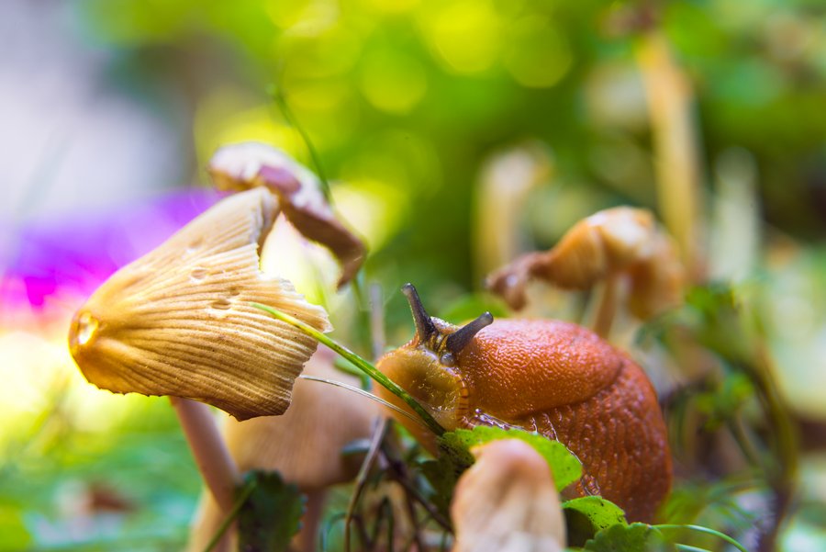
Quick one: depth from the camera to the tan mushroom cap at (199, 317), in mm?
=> roughly 119 mm
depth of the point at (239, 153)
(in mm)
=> roughly 146 mm
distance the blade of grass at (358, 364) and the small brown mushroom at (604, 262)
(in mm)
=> roughly 47 mm
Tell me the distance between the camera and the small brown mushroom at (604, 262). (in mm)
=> roughly 153 mm
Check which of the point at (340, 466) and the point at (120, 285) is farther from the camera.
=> the point at (340, 466)
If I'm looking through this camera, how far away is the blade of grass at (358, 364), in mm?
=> roughly 120 mm
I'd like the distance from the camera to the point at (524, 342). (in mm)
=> roughly 124 mm
